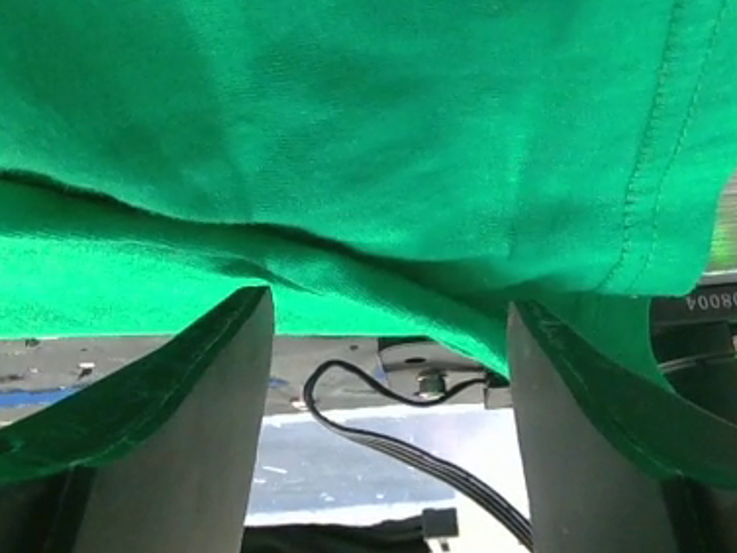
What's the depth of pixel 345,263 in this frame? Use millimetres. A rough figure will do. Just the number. 150
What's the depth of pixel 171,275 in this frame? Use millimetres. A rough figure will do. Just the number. 156
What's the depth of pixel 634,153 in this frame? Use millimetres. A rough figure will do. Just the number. 130
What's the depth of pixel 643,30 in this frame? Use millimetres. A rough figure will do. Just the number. 99
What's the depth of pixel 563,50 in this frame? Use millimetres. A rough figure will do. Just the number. 103
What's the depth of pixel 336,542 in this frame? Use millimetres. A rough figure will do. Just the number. 940
